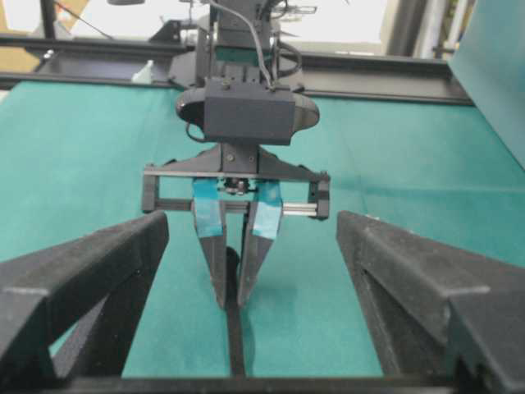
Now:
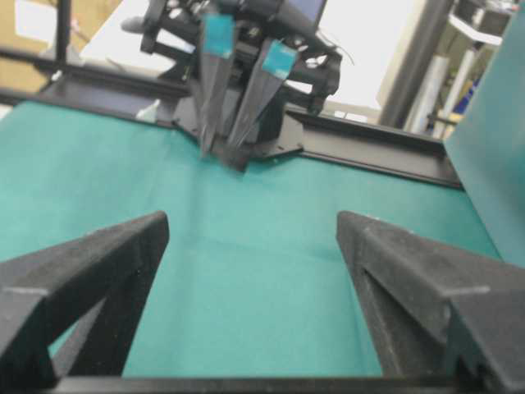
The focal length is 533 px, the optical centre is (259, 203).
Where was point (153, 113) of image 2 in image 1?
[148, 75]
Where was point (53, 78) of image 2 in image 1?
[46, 56]
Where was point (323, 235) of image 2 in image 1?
[335, 168]
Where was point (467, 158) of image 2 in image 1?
[474, 73]
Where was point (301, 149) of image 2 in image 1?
[302, 89]
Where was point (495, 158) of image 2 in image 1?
[504, 66]
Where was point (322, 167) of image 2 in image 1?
[326, 104]
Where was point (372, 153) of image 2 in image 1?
[376, 84]
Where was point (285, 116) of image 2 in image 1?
[282, 61]
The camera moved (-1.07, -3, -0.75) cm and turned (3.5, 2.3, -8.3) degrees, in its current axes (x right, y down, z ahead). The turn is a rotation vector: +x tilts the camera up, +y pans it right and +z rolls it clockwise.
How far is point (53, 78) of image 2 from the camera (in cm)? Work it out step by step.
Match in image 1: (46, 56)
Lens distortion: small
With the camera's turn undone = (46, 56) rotated by (-3.5, -2.3, 8.3) degrees = (46, 58)
Parallax in y = 58 - 78 = -20 px
Pixels from centre = 58 - 203 = -145 px
Depth = (focal length * move down - pixels from centre * move ahead) / parallax = (533 * (-3) - (-145) * (-0.75)) / (-20) = (-1599 - 108.75) / (-20) = -1707.75 / (-20) = 85.4 cm
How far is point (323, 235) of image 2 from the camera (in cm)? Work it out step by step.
Match in image 1: (335, 168)
Lens distortion: small
With the camera's turn undone = (335, 168) rotated by (-3.5, -2.3, 8.3) degrees = (315, 210)
Parallax in y = 210 - 235 = -25 px
Pixels from centre = 210 - 203 = 7 px
Depth = (focal length * move down - pixels from centre * move ahead) / parallax = (533 * (-3) - 7 * (-0.75)) / (-25) = (-1599 - (-5.25)) / (-25) = -1593.75 / (-25) = 63.8 cm
